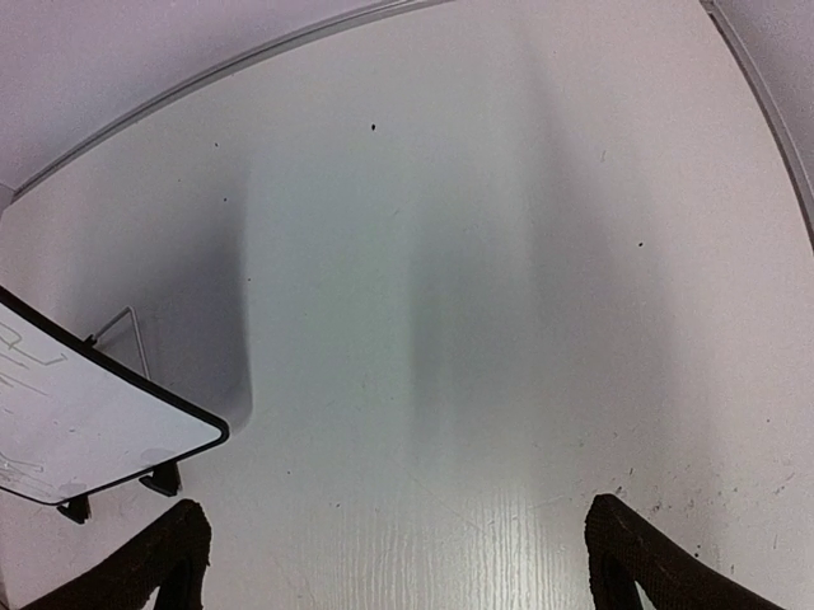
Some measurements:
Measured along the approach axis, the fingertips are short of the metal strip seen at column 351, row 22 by 16.0 in.
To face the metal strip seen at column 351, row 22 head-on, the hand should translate 1.9 in left and 6.9 in up.
